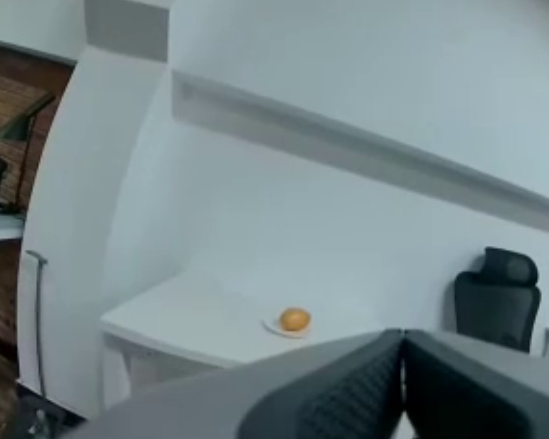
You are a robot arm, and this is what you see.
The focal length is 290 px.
> Along the viewing direction, how far away is the spot at (499,31) in inches? Number only.
39.4
> How much farther into the scene does the spot at (430,322) lie than the spot at (422,147) in inches? Number only.
6.3
> how far the spot at (422,147) from the spot at (509,137)
I need it in inches. Number only.
19.3
> What's the camera's distance to the spot at (497,131) in inches? Number only.
39.7
> Is the camera more than 76in away from the spot at (465,310)?
no
> Depth of the spot at (289,260) from the viewer in inches? Number only.
48.4
> Less than 20in between the lens and the spot at (509,137)?
no
